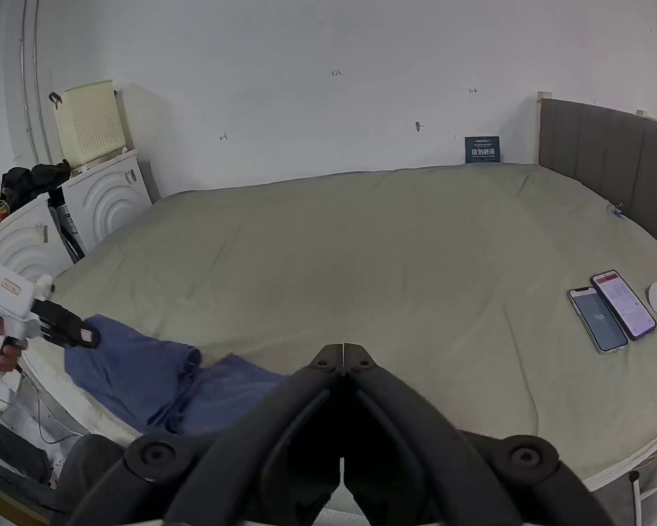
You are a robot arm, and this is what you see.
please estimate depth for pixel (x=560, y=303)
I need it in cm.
I'd estimate 34.2 cm.

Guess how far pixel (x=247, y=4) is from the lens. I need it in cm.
Its depth is about 80.9 cm.

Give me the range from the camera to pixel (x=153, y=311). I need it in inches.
It's roughly 20.4 in from the lens.

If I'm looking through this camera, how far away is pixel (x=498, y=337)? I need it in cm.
Maybe 33.7 cm.

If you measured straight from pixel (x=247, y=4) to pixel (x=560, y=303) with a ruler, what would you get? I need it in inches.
Around 61.6 in, point to point.

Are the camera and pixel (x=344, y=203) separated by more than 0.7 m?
Yes.

